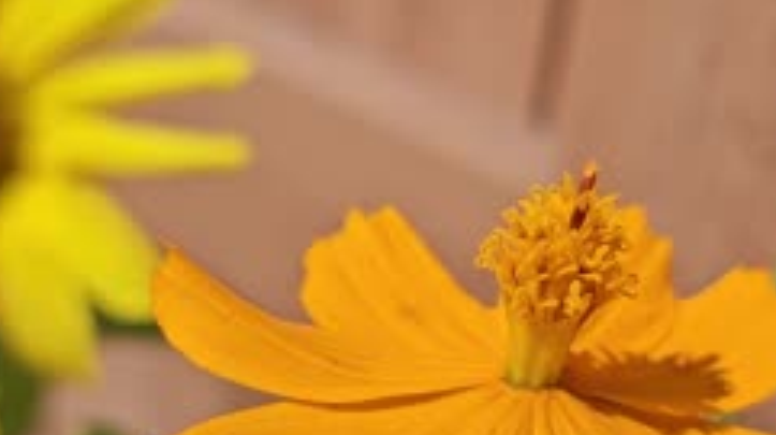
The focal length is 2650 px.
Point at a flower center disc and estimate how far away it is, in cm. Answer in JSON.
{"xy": [555, 272], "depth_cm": 19.2}
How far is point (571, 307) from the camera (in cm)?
19.0
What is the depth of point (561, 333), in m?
0.188
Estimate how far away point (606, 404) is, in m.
0.186
